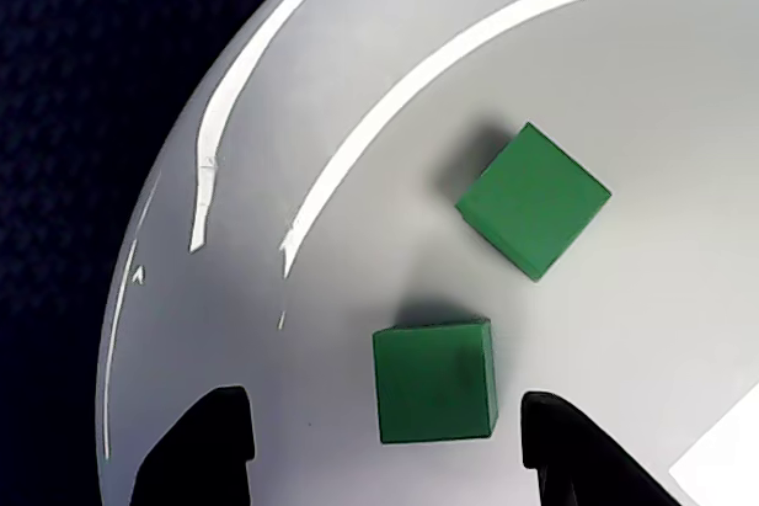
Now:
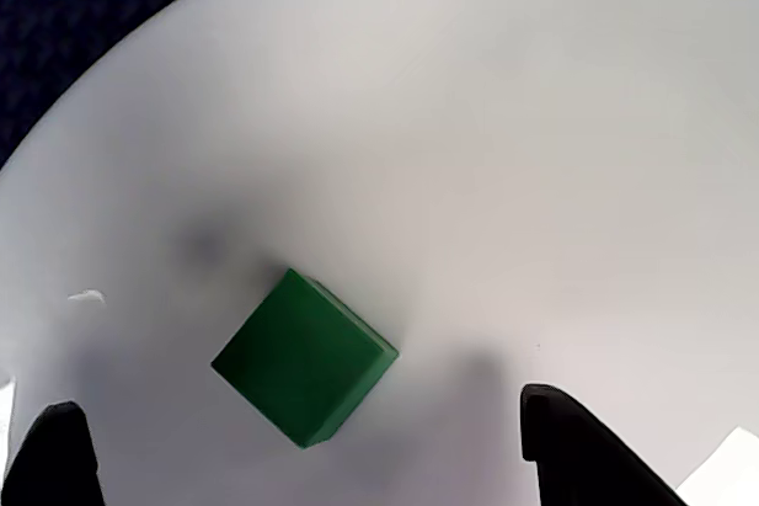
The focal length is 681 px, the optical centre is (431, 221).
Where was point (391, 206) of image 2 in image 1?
[595, 90]
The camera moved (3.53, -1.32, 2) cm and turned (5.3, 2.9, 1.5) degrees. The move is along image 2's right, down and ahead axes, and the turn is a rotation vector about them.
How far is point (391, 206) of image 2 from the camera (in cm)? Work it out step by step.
In image 1: (595, 90)
Lens distortion: small
Without the rotation = (595, 90) rotated by (-5.3, -2.9, -1.5) degrees = (554, 152)
Shift in x = 554 - 391 = 163 px
Pixels from centre = 554 - 431 = 123 px
Depth = (focal length * move right - pixels from centre * move ahead) / shift = (681 * 3.53 - 123 * 2) / 163 = (2403.93 - 246) / 163 = 2157.93 / 163 = 13.2 cm
